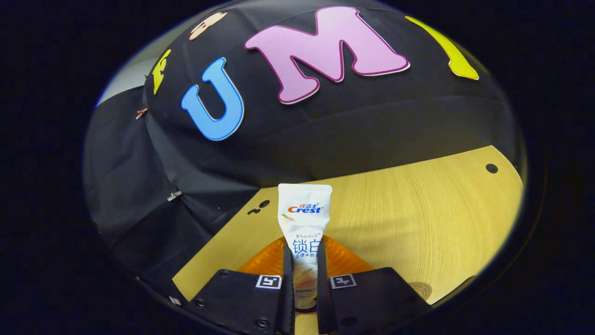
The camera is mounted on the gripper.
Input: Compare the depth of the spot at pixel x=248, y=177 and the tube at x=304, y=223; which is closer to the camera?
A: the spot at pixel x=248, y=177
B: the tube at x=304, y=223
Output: B: the tube at x=304, y=223
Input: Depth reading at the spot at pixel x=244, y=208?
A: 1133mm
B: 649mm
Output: B: 649mm
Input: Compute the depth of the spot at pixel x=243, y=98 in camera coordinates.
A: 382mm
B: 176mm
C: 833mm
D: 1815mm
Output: A: 382mm
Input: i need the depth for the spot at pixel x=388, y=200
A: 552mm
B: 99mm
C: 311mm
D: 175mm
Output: C: 311mm
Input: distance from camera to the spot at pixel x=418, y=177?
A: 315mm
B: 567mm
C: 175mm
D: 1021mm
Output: A: 315mm
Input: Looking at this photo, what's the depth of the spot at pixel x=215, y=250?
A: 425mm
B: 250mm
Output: A: 425mm
